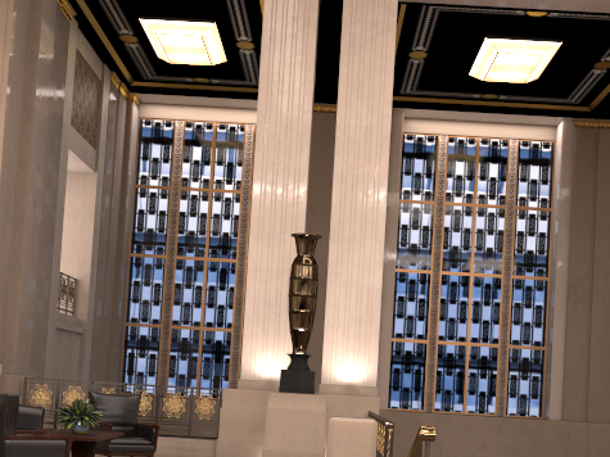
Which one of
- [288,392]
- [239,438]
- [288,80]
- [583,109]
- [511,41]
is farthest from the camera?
[583,109]

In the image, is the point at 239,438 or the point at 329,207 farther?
the point at 329,207

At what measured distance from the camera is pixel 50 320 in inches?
653

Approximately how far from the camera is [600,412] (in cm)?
2060

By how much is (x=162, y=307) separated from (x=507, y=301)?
662 centimetres

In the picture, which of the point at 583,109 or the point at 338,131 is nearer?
the point at 338,131

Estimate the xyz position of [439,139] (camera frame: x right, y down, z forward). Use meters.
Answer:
(2.61, -1.71, 22.03)

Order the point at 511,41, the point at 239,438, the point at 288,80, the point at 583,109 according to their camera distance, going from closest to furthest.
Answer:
the point at 239,438
the point at 288,80
the point at 511,41
the point at 583,109

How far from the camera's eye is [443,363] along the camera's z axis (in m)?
21.4

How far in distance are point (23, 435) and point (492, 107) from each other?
13.8 m

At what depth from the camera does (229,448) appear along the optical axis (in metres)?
13.7

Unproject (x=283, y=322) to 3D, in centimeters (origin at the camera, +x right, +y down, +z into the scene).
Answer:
(-27, 120, 1425)

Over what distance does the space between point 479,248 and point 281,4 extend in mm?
8464

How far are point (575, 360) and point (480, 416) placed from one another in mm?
2123

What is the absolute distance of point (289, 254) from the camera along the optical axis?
14.4m

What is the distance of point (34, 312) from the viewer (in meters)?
15.0

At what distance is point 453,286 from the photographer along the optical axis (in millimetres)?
21642

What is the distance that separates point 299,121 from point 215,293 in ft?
25.4

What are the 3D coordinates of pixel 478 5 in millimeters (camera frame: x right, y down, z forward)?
(2363, -3017, 15663)

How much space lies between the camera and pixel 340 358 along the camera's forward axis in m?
14.2

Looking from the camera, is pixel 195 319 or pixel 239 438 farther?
pixel 195 319

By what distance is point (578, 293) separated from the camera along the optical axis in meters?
21.0

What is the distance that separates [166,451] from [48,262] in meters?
3.82
